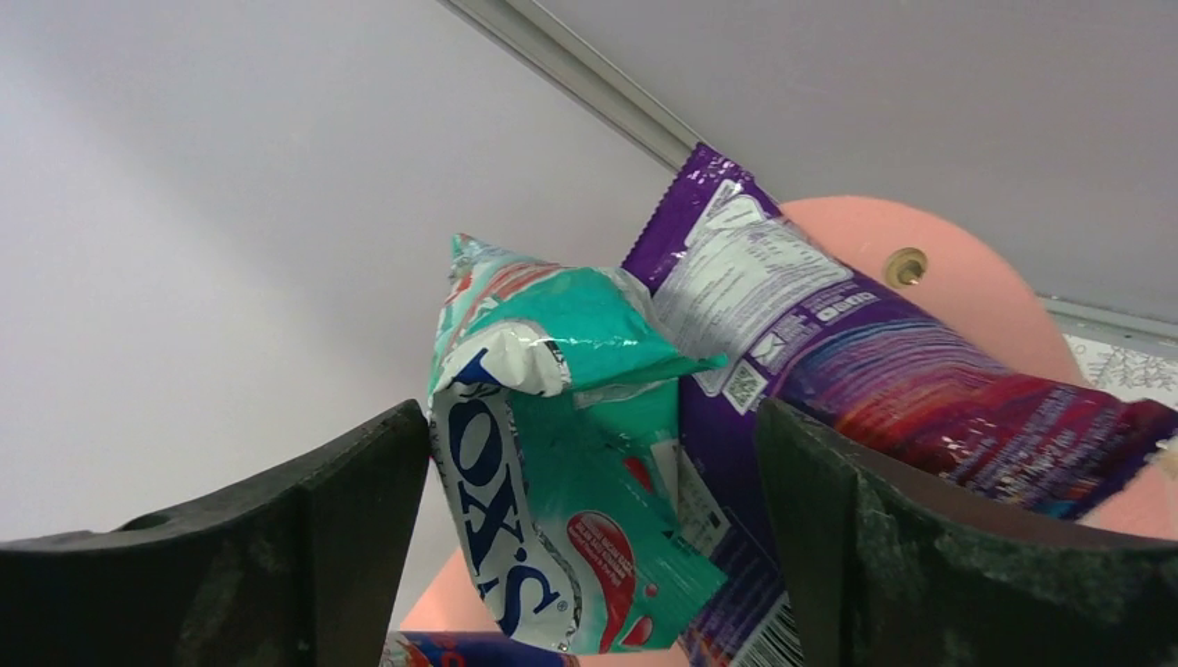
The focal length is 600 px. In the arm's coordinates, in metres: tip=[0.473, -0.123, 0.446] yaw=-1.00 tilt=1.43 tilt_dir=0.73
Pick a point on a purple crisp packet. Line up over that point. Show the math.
Purple crisp packet: pixel (863, 375)
Where the gripper would land: (695, 448)
Gap right in the picture ≈ 0.050 m
Gap up in the picture ≈ 0.008 m
Picture right, in the arm's axes = (cos(yaw), sin(yaw)) = (cos(-1.00), sin(-1.00)) = (0.540, -0.841)
Picture up, in the arm's axes = (-sin(yaw), cos(yaw)) = (0.841, 0.540)
Move = gap right * picture right + gap up * picture up = 0.050 * (0.540, -0.841) + 0.008 * (0.841, 0.540) = (0.034, -0.038) m
Goal = tip + move = (0.473, -0.123) + (0.034, -0.038) = (0.507, -0.161) m
Distance to move = sqrt(0.034^2 + (-0.038)^2) = 0.051 m
Lined up to begin with (within 0.02 m)? 0.051 >= 0.02, so no
